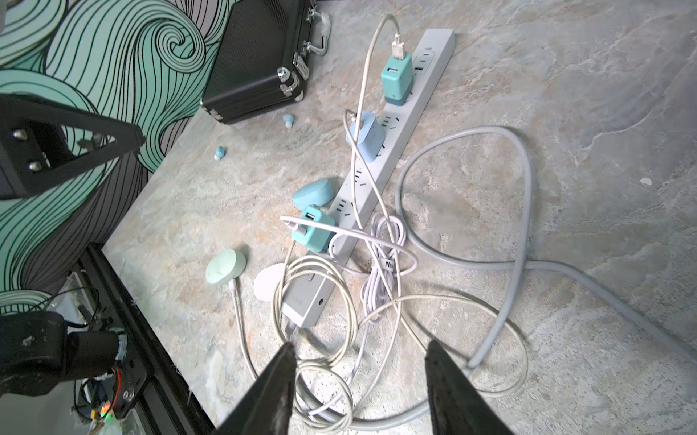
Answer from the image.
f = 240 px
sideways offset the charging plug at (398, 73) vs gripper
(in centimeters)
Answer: 5.1 centimeters to the right.
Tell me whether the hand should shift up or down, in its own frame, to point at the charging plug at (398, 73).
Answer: Up.
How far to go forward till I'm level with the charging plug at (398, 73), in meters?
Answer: Approx. 0.281 meters.
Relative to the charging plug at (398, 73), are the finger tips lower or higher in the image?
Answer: Lower.
